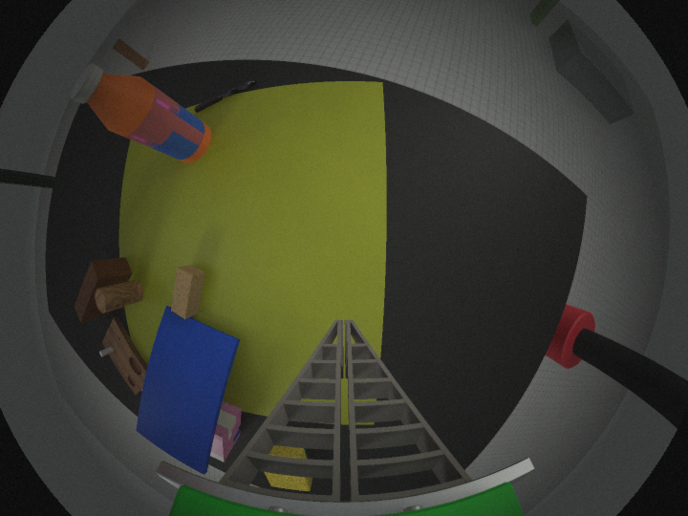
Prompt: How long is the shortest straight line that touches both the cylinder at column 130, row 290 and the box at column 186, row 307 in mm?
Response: 81

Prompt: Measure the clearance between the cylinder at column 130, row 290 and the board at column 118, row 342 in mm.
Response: 74

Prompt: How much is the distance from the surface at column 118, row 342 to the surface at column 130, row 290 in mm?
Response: 137

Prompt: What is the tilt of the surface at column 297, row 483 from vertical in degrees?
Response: 90

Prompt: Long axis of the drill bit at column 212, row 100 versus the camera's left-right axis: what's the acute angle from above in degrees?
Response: 14

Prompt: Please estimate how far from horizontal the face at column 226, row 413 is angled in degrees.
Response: 90

